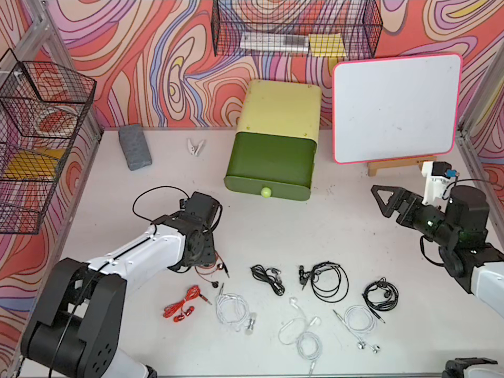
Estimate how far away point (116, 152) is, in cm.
117.2
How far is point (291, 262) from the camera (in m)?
0.940
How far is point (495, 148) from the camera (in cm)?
111.8
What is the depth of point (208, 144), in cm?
116.9
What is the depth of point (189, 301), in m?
0.881
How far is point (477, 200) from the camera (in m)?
0.652
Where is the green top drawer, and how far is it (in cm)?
(273, 165), 94.0 cm
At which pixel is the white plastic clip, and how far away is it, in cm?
(192, 150), 114.2 cm
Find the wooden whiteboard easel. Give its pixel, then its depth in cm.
(372, 167), 107.6 cm
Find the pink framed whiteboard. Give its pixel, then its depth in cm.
(391, 108), 102.7 cm
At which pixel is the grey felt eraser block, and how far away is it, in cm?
(132, 138), 116.6 cm
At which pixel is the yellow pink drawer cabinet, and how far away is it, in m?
(273, 107), 0.973 m
